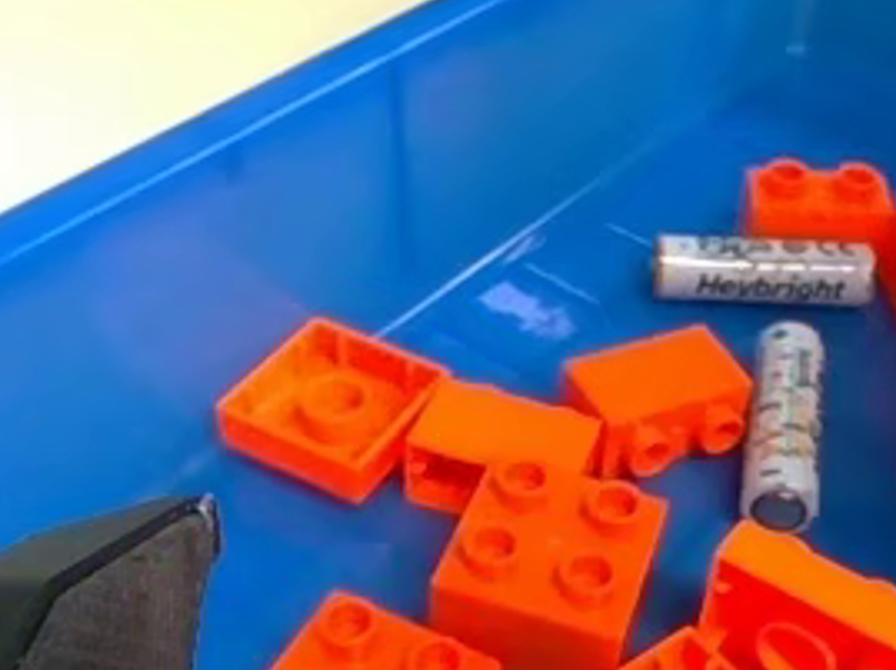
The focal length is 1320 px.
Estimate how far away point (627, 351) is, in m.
0.245
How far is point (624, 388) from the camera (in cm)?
23.7
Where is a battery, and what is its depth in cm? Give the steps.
Pixel: (697, 268)
Edge pixels: (654, 265), (873, 276)
Size in pixels = √((873 - 654)² + (276 - 265)²) = 219 px
Real size ≈ 4.5 cm
Depth = focal length · real size / size in pixels = 1320 · 4.5 / 219 = 27.1 cm
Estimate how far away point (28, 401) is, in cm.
20.0
